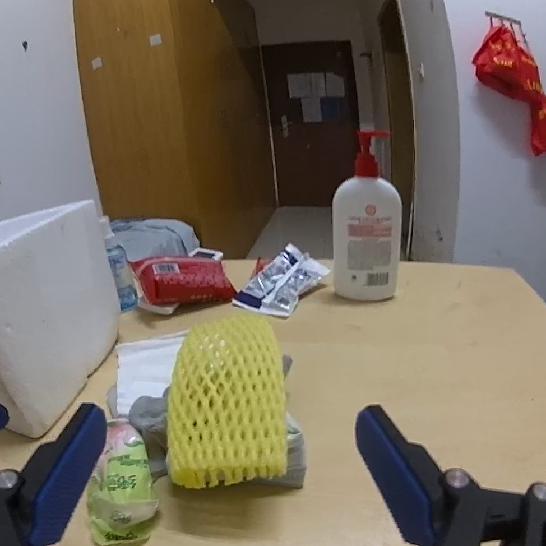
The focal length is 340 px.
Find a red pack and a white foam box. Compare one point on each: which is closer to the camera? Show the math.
Red pack: at (168, 279), depth ≈ 39.7 cm
White foam box: at (12, 314), depth ≈ 22.6 cm
Compare the depths: 22.6 < 39.7
Closer: white foam box
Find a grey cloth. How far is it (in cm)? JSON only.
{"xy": [143, 236], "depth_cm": 158.5}
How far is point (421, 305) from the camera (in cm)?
36.9
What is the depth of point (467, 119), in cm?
102.1
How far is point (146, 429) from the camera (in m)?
0.213
